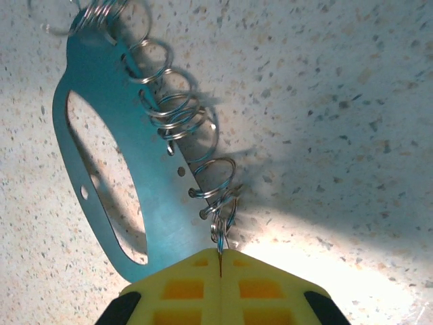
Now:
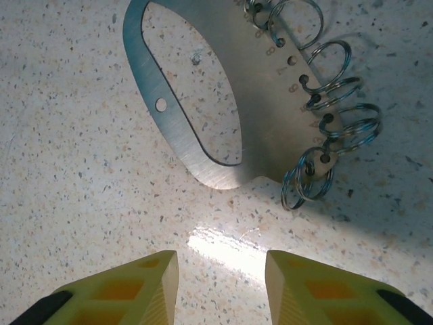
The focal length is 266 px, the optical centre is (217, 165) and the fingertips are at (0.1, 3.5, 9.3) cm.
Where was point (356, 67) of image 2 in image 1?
[257, 153]
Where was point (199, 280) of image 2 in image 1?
out of view
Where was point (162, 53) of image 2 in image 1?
[89, 143]
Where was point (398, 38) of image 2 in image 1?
[290, 126]
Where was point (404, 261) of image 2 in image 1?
out of view
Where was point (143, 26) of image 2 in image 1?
[68, 117]
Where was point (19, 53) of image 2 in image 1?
out of view
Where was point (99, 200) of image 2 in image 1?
[63, 278]
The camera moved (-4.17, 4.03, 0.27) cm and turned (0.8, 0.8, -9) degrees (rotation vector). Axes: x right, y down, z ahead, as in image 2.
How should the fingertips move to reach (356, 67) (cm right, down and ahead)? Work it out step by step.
Match in image 1: (257, 153)
Lens distortion: small
Without the rotation = (257, 153) rotated by (-0.8, -0.8, 9) degrees = (254, 163)
Shift in x = 254 - 356 = -102 px
Pixels from centre = 254 - 217 = 37 px
Depth = (focal length * move right - pixels from centre * move ahead) / shift = (266 * (-4.17) - 37 * 0.27) / (-102) = (-1109.22 - 9.99) / (-102) = -1119.21 / (-102) = 11.0 cm
Right of the camera = (x - centre x) * depth / focal length = (356 - 217) * 11.0 / 266 = 5.7 cm
Down from the camera = (y - centre y) * depth / focal length = (67 - 165) * 11.0 / 266 = -4.1 cm
From the fingertips = (right, down, depth) - fingertips = (5.7, -4.1, 11.0) - (0.1, 3.5, 9.3) = (5.6, -7.6, 1.7) cm
Would the fingertips close on that exact spot? no
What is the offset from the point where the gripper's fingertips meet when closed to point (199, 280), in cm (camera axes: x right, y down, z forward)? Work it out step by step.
Match in image 1: out of view, so can't triangulate
Depth by eye ≈ 15.3 cm
Right of the camera = (x - centre x) * depth / focal length = (199 - 217) * 15.3 / 266 = -1.0 cm
Down from the camera = (y - centre y) * depth / focal length = (280 - 165) * 15.3 / 266 = 6.6 cm
From the fingertips = (right, down, depth) - fingertips = (-1.0, 6.6, 15.3) - (0.1, 3.5, 9.3) = (-1.1, 3.1, 6.0) cm
Would the fingertips close on that exact spot? no
